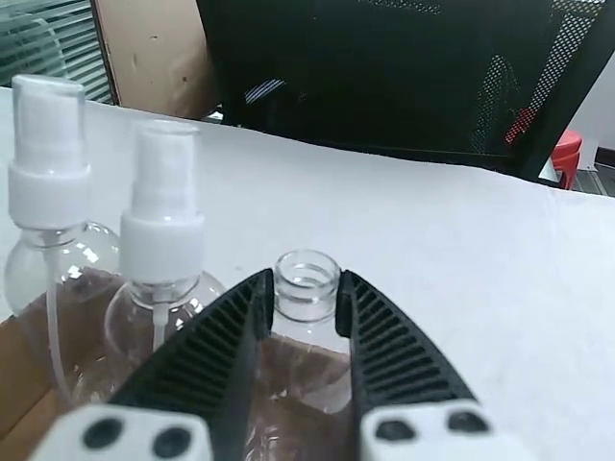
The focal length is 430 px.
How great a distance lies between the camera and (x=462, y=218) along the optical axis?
37.1cm

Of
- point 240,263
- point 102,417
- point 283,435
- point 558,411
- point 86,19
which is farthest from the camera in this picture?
point 86,19

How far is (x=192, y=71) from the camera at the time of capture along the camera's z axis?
137.3 centimetres

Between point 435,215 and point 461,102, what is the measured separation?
0.179 m

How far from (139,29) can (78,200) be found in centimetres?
112.3

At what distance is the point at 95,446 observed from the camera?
0.071m

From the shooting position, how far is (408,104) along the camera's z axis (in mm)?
499

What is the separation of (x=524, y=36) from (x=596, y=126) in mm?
1972

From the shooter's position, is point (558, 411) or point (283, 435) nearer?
point (283, 435)

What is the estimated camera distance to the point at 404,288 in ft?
0.970

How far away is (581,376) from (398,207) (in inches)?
7.11

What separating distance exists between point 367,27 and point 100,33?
76.3cm

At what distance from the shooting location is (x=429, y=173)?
0.427 metres

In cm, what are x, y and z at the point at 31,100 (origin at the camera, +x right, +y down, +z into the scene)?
(-7.6, -3.5, 11.6)

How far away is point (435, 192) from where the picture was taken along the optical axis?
1.314ft

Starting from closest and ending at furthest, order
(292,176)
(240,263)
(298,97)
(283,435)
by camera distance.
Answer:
1. (283,435)
2. (240,263)
3. (292,176)
4. (298,97)

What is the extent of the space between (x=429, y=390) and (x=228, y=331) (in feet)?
0.163

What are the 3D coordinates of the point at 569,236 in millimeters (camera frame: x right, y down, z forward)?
(214, 5, 367)

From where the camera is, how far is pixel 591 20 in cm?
38.1

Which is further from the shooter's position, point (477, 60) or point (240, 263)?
point (477, 60)

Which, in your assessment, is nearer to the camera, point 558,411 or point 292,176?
point 558,411

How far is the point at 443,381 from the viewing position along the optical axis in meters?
0.089

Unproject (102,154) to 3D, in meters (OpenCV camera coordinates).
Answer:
(-0.192, -0.069, 0.392)
